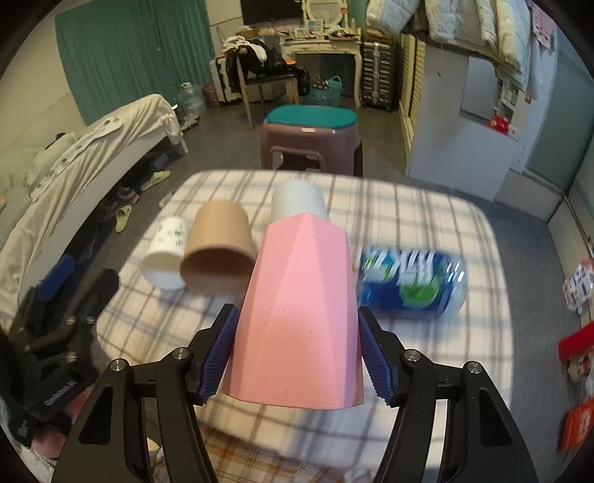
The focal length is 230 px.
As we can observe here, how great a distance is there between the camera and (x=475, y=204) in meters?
0.997

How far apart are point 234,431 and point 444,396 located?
205 mm

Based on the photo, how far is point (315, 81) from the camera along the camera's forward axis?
1520 mm

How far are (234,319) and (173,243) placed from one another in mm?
193

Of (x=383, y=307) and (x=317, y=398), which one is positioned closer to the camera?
(x=317, y=398)

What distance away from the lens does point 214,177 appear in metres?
0.418

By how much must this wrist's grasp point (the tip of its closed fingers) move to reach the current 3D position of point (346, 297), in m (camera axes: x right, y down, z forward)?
(0.020, -0.016, -0.032)

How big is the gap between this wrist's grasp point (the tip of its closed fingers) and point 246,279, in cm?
15.2

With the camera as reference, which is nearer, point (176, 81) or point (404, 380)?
point (404, 380)

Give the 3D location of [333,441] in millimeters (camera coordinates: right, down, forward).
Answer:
(34, 180, 156)

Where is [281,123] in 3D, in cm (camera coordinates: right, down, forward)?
(-5.0, -40.8, 66.1)

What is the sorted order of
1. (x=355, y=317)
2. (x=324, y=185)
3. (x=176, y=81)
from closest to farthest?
(x=355, y=317) → (x=324, y=185) → (x=176, y=81)

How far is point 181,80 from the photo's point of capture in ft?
8.032

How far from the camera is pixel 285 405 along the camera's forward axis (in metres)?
0.069

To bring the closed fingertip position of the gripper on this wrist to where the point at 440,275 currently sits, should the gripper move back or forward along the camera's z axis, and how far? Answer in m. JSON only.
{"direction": "forward", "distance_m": 0.049}

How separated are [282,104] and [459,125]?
179.2 centimetres

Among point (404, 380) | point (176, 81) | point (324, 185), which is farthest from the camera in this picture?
point (176, 81)

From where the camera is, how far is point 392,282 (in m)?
0.185

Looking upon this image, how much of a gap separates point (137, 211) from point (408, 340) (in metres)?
1.584

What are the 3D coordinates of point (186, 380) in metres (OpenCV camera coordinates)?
(-0.037, 0.044, 0.061)

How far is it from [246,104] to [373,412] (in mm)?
1920

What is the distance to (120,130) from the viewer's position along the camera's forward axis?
0.953 meters

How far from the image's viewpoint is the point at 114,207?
1.215 m

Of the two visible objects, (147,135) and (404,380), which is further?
(147,135)

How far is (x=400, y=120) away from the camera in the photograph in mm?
1660

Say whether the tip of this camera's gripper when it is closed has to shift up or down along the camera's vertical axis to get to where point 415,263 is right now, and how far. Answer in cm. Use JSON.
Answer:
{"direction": "up", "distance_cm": 2.4}

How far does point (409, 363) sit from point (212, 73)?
296.9cm
